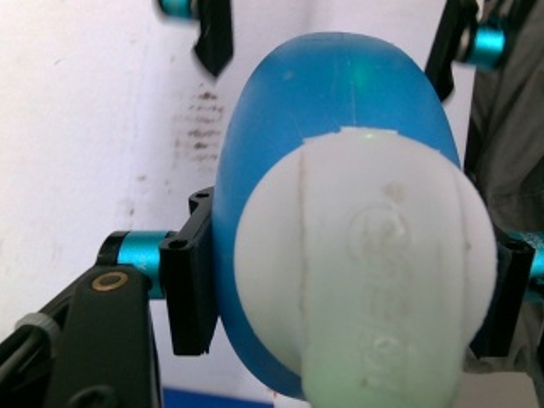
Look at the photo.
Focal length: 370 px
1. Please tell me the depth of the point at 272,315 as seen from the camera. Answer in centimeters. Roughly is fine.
6cm
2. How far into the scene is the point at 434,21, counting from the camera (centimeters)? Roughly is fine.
33cm
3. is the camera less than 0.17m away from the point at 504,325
Yes
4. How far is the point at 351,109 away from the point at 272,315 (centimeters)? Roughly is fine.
4cm
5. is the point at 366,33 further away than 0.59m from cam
No
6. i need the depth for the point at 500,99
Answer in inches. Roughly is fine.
14in
